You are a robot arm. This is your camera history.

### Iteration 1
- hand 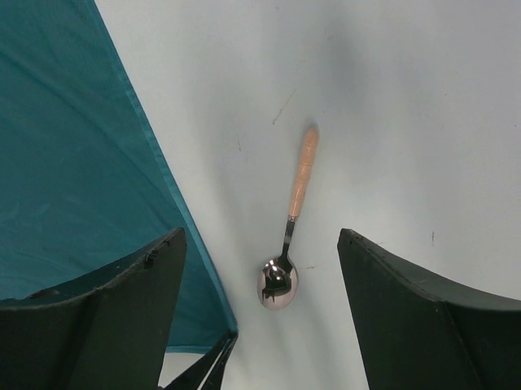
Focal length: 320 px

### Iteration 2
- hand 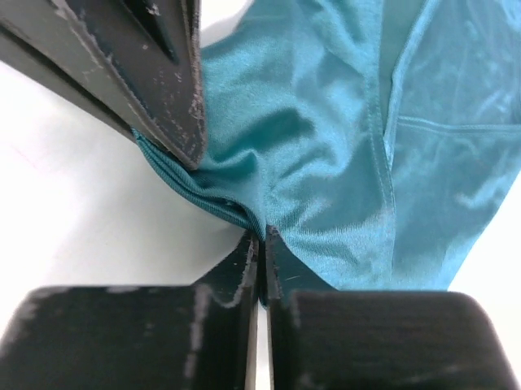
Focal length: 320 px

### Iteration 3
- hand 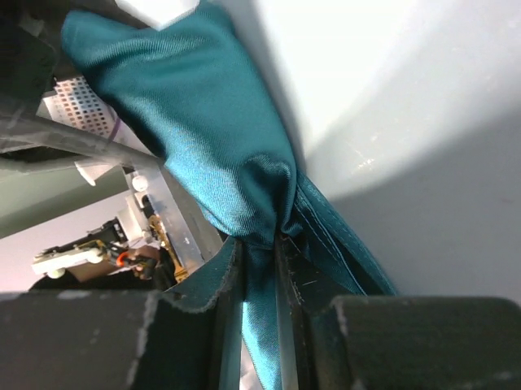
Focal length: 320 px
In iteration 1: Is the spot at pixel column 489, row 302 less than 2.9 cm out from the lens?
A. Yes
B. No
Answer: B
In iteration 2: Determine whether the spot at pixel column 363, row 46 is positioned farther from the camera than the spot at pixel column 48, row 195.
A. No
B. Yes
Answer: B
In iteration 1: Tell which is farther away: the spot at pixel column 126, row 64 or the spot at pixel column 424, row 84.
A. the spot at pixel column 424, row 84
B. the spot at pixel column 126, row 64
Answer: B
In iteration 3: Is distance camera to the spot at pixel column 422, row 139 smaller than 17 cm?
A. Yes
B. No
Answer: A
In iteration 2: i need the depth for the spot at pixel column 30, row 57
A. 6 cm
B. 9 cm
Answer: B
